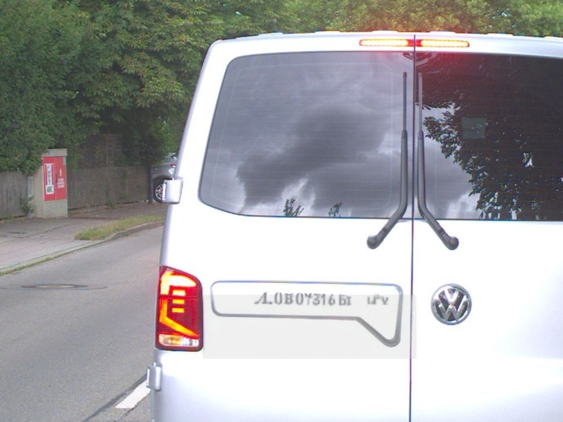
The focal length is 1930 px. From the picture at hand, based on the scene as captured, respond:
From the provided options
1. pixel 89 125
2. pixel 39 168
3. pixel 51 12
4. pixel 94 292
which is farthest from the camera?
pixel 89 125

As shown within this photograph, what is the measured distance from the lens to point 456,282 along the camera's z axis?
641 centimetres

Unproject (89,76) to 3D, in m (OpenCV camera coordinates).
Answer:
(-4.42, -3.09, 44.78)

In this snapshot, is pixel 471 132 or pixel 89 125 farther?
pixel 89 125

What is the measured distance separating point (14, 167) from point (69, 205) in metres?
4.20

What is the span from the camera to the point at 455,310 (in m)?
6.36

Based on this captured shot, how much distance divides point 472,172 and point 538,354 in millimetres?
642

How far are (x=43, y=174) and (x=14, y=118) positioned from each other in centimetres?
363

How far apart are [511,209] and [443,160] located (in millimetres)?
284

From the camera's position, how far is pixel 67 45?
142ft

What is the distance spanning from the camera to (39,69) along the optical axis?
135 ft

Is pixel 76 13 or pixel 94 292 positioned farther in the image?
pixel 76 13

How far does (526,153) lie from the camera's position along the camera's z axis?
21.1 ft

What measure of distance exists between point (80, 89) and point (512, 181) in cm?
3889

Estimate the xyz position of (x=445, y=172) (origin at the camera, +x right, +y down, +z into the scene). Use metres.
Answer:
(0.55, -0.13, 6.50)

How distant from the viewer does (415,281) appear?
6.42 metres

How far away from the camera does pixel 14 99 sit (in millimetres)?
39462

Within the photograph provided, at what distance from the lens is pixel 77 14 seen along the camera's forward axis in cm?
4103

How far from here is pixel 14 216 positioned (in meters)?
40.7

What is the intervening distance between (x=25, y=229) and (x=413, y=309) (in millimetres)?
31016

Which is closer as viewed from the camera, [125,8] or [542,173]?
[542,173]

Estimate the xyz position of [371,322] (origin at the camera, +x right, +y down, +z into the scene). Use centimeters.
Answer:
(30, 37, 647)

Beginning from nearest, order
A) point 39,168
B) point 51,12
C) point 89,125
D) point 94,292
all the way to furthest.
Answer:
point 94,292 < point 51,12 < point 39,168 < point 89,125
